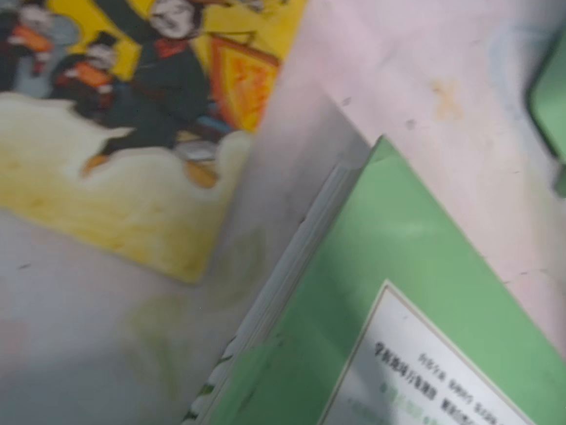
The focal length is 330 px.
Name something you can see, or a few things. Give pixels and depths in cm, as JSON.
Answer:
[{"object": "green book", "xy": [396, 262], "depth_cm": 10.5}]

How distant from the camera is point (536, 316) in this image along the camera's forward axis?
19.6 centimetres

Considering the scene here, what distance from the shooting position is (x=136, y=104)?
3.88 inches

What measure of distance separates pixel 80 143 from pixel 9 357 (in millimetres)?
55

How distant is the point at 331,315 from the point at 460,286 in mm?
58

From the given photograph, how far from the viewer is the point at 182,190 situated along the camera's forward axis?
10.3cm

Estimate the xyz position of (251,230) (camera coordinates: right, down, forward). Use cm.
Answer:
(-1.2, 0.7, 11.3)

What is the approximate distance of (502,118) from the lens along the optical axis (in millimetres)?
193

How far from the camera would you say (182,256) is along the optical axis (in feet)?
0.328

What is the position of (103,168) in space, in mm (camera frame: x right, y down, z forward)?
(-51, -11, 93)

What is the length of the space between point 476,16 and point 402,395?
18.1cm

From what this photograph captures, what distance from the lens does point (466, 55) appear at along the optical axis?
0.182 meters

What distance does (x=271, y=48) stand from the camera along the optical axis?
4.96 inches

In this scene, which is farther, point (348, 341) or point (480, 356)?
point (480, 356)

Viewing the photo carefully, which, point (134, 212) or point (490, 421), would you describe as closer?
point (134, 212)

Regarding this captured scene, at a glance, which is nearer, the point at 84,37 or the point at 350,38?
the point at 84,37

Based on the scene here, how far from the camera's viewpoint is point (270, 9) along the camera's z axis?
0.418 feet

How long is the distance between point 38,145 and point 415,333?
0.121m
